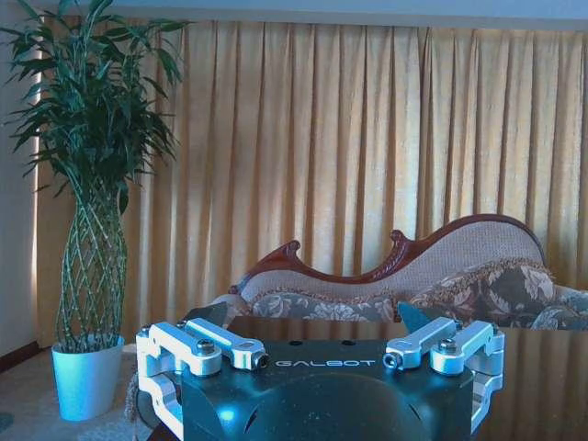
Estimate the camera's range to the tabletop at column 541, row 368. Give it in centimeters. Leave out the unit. 57.0
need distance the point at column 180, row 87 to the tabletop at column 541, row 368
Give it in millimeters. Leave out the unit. 2545
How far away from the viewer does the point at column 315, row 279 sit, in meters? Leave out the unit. 1.948
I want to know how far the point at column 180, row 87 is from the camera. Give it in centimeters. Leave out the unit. 248.9
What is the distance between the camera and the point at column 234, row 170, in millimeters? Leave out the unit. 2506
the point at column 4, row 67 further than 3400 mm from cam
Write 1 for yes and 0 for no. 0
